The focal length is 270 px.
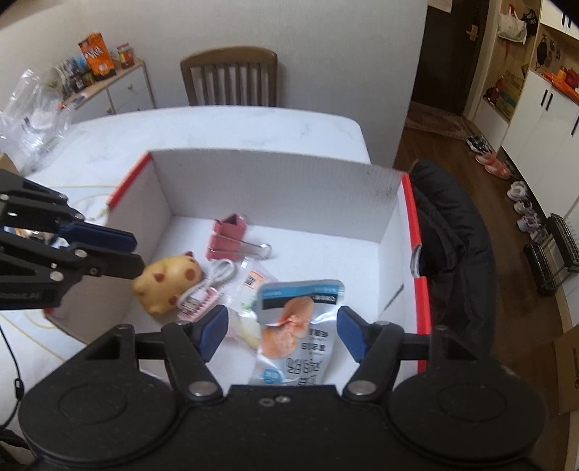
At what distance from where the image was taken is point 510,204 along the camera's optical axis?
145.4 centimetres

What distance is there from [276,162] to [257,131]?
0.864 feet

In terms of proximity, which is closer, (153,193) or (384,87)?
(153,193)

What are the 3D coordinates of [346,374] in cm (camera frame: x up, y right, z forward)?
(-11.5, 5.7, 22.3)

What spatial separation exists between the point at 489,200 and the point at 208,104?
6.129 ft

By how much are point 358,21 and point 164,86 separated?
0.971 metres

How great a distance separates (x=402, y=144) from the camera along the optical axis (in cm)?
181.5

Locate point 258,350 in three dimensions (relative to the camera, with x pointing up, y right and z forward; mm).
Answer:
(-85, -22, 213)

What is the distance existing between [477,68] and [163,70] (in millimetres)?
2783

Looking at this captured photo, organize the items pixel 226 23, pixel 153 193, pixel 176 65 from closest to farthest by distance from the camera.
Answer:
1. pixel 153 193
2. pixel 226 23
3. pixel 176 65

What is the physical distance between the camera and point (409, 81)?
920 mm

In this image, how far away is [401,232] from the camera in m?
0.224

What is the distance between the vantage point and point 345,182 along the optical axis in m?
0.256

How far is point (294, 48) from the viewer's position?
90.4cm

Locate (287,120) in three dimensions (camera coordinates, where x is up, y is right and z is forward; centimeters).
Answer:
(25.6, 0.7, 50.1)

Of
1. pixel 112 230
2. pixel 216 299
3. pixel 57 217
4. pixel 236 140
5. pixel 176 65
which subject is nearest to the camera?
pixel 57 217

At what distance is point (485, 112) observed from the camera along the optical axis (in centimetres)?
180.4

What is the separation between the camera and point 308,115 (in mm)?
518

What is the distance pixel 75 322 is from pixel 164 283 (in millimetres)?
97

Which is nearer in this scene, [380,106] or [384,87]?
[384,87]

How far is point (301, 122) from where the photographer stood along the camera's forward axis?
1.633ft

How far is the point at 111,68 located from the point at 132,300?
1225 millimetres

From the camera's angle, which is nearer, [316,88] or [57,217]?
[57,217]
